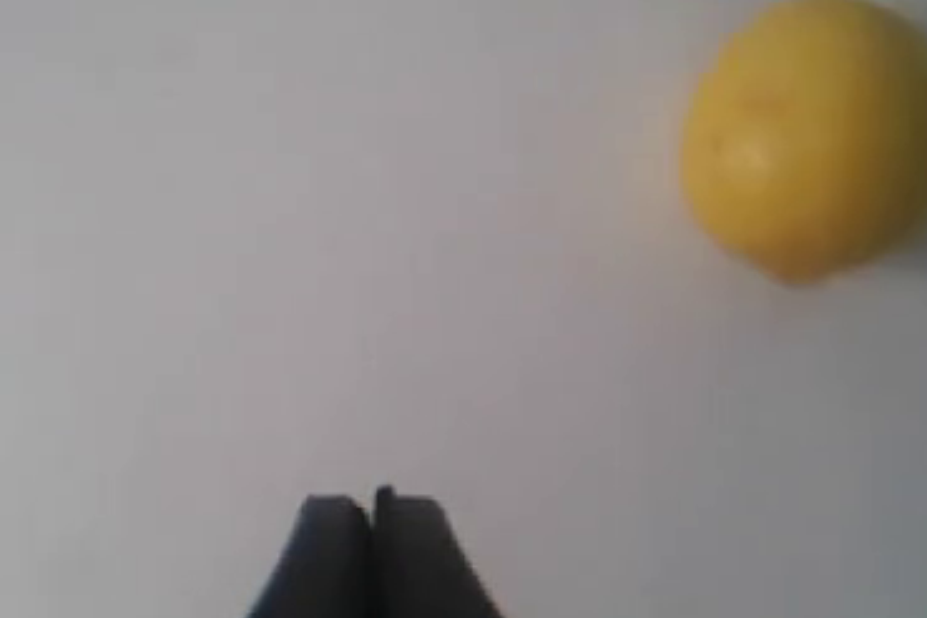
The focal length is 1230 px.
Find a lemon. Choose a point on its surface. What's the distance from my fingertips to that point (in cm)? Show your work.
Where the fingertips would meet: at (370, 588), depth: about 12.0 cm
Lemon: at (817, 131), depth: about 24.3 cm
Forward = object depth - fingertip depth = 24.3 - 12.0 = 12.3 cm
Right of the fingertips: about 8.9 cm
Down from the fingertips: about -5.7 cm
Total distance = sqrt(forward^2 + right^2 + down^2) = sqrt(12.3^2 + 8.9^2 + (-5.7)^2) = 16.2 cm
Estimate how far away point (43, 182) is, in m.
0.303
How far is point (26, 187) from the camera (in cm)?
30.3
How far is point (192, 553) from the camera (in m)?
0.291
